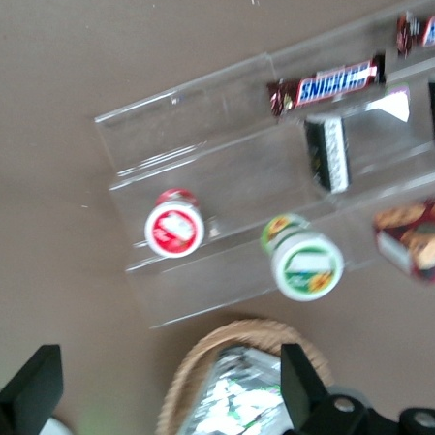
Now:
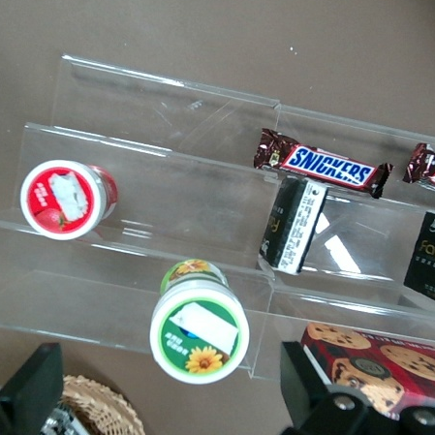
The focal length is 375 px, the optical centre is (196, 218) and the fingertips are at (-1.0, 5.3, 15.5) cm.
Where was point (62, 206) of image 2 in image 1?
[178, 234]
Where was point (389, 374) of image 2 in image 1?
out of view
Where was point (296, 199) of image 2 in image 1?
[322, 139]
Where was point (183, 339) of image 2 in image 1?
[300, 277]
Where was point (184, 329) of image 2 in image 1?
[297, 272]
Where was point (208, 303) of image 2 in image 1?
[304, 251]
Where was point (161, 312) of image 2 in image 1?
[280, 270]
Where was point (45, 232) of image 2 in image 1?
[176, 255]
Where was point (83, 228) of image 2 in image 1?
[197, 239]
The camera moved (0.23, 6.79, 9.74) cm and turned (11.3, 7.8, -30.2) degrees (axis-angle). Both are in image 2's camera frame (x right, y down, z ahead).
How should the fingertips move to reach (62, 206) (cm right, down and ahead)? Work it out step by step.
Match in image 1: (178, 234)
Lens distortion: small
With the camera's turn undone = (178, 234) rotated by (-11.3, -7.8, 30.2) degrees = (102, 282)
Parallax in y = 282 - 206 = 76 px
Pixels from centre = 282 - 218 = 64 px
Depth = (focal length * move down - pixels from centre * move ahead) / parallax = (375 * 6.79 - 64 * 9.74) / 76 = (2546.25 - 623.36) / 76 = 1922.89 / 76 = 25.3 cm
Right of the camera = (x - centre x) * depth / focal length = (62 - 196) * 25.3 / 375 = -9.0 cm
Down from the camera = (y - centre y) * depth / focal length = (206 - 218) * 25.3 / 375 = -0.8 cm
From the fingertips = (right, down, depth) - fingertips = (-9.0, -0.8, 25.3) - (-1.0, 5.3, 15.5) = (-8.0, -6.1, 9.8) cm
Between the fingers? no
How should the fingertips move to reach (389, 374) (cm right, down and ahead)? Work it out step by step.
Match in image 1: out of view, so can't triangulate
Estimated depth: about 22.8 cm
Right of the camera: about 11.9 cm
Down from the camera: about 9.6 cm
From the fingertips = (right, down, depth) - fingertips = (11.9, 9.6, 22.8) - (-1.0, 5.3, 15.5) = (12.9, 4.3, 7.3) cm
Between the fingers? no
